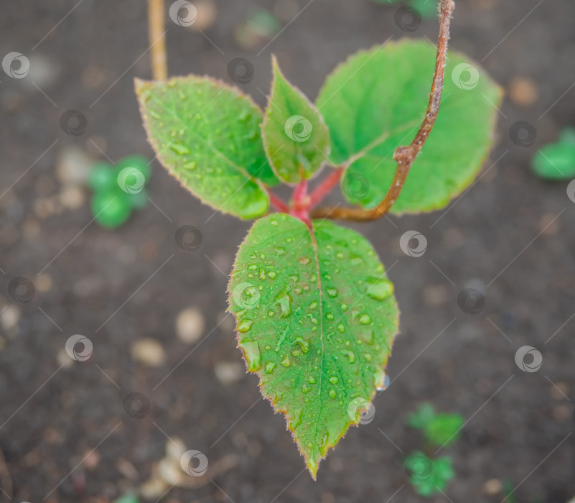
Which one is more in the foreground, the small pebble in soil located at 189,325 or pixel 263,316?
Pixel 263,316.

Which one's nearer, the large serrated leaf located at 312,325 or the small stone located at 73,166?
The large serrated leaf.

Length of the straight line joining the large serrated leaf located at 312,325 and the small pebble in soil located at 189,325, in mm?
Approx. 96 mm.

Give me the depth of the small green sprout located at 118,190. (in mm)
Approx. 306 mm.

